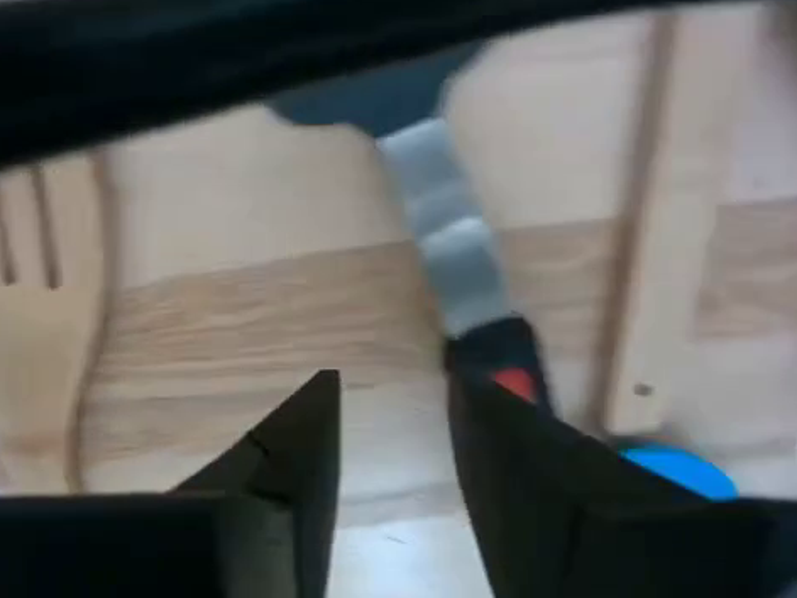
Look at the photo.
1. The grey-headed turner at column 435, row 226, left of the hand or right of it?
Right, judging by the image.
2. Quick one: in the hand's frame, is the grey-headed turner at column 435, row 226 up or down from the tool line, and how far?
Go 25 mm up.
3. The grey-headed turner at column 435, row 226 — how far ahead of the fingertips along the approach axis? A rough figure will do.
38 mm.
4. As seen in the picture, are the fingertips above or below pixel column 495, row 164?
The fingertips appear below pixel column 495, row 164 in the picture.
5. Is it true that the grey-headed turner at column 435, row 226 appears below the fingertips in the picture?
No.
